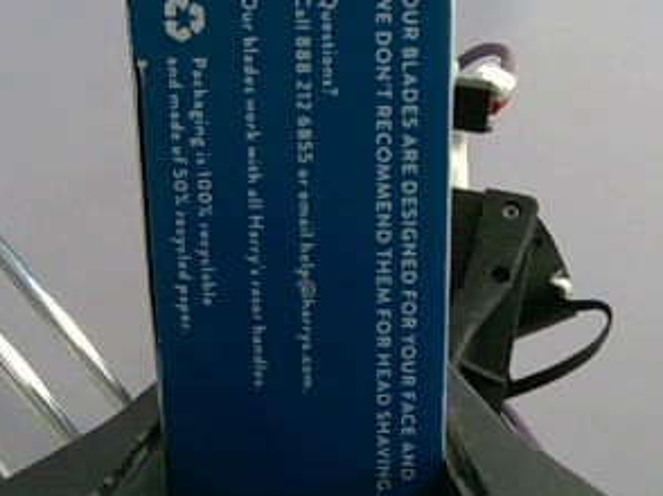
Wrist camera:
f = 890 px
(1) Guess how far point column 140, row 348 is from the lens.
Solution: 93.1 centimeters
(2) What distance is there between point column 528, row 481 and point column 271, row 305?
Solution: 3.3 centimeters
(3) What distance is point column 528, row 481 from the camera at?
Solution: 8.8 centimeters
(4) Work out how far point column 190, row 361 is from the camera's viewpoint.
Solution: 10.2 centimeters
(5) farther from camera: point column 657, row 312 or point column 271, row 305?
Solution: Point column 657, row 312
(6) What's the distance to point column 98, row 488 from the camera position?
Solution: 8.6 centimeters
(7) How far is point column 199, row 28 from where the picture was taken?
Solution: 9.3 centimeters
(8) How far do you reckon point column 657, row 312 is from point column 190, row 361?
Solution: 84.3 centimeters
